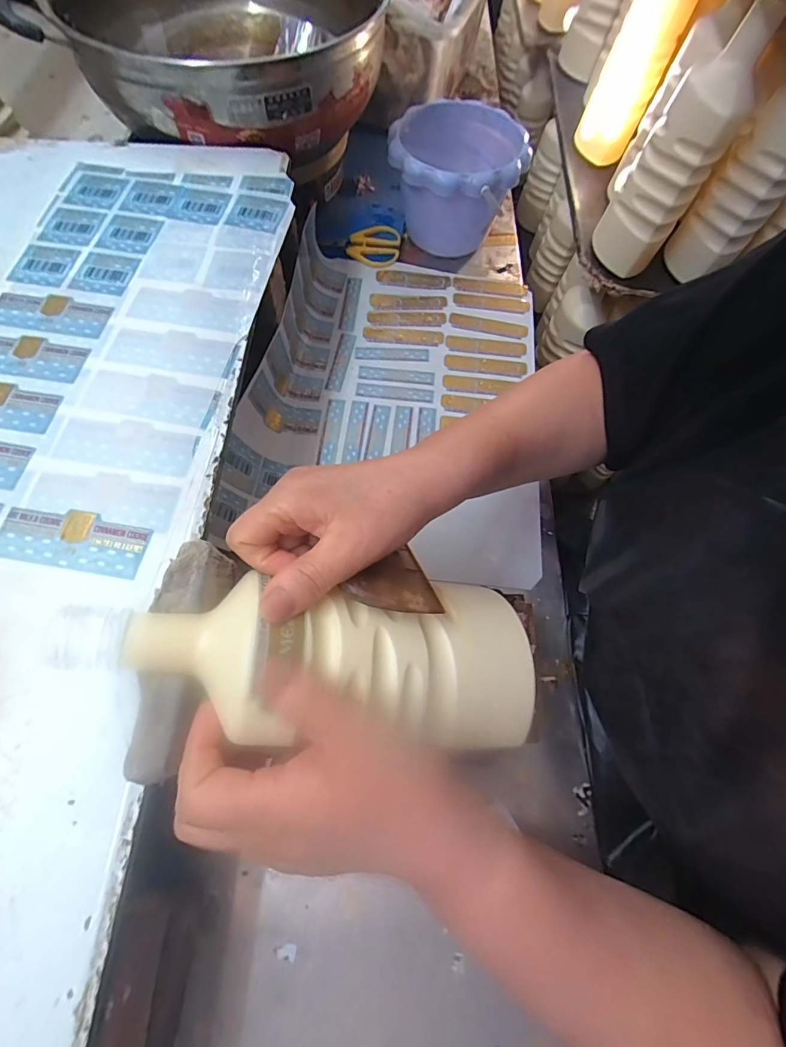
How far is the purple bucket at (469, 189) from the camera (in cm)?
56.0
